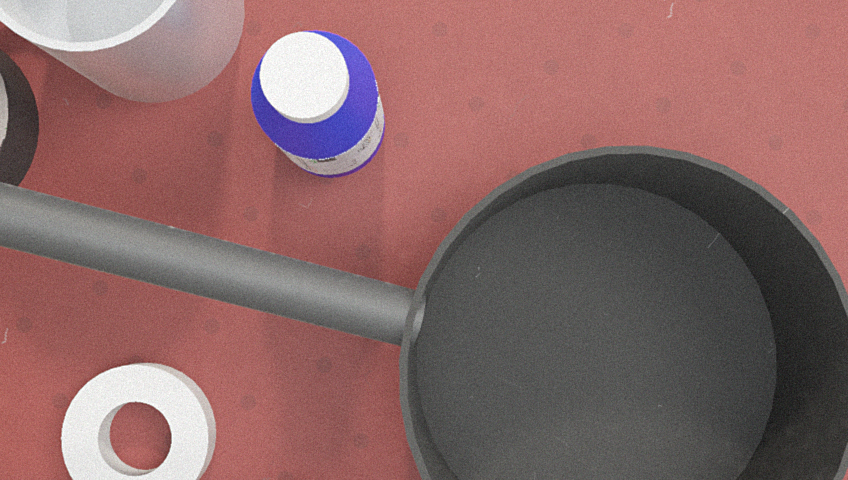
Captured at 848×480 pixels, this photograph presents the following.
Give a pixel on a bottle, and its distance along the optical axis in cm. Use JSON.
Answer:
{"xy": [319, 103], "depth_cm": 41.4}

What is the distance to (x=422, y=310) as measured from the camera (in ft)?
1.437

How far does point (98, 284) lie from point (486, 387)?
179 millimetres

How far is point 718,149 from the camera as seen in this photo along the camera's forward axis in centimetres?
53.4

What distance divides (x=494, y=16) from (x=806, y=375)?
0.206 metres

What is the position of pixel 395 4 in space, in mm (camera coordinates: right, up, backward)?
(-13, 106, -537)

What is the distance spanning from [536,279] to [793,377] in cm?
11.6

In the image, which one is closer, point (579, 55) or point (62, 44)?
point (62, 44)

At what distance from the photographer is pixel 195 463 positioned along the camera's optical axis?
50.9 centimetres

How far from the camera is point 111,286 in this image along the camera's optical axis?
1.745 feet

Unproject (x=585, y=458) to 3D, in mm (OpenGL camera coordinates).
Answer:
(71, -96, -523)

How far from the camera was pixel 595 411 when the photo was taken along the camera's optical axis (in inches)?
20.64

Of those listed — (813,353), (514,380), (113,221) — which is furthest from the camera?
(514,380)

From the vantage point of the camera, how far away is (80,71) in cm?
47.7

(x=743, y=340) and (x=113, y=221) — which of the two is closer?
(x=113, y=221)

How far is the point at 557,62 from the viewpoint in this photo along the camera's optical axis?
536mm

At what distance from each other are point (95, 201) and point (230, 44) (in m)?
0.093

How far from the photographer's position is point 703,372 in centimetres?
52.5
